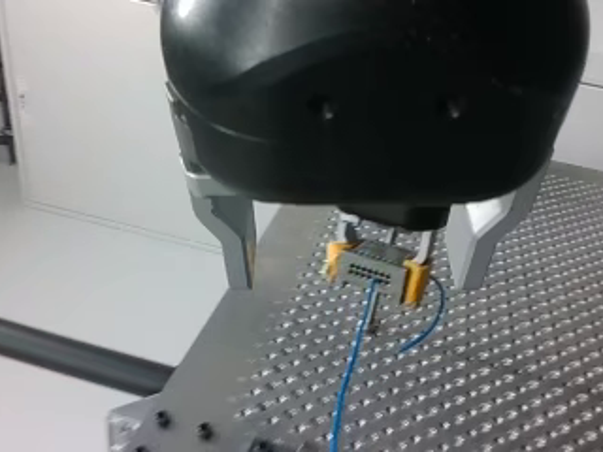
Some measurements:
Which of the surface at (287, 426) and the surface at (89, 85) is at the front, depth-wise?
Answer: The surface at (287, 426), by the look of it.
Which of the surface at (10, 326) and the surface at (59, 157) is at the front, depth-wise?
Answer: The surface at (10, 326), by the look of it.
Which of the surface at (119, 289) and the surface at (264, 383) is at the front, depth-wise?
Answer: The surface at (264, 383), by the look of it.
Estimate depth: the surface at (151, 341). Give it in m.
Answer: It's 1.43 m away.
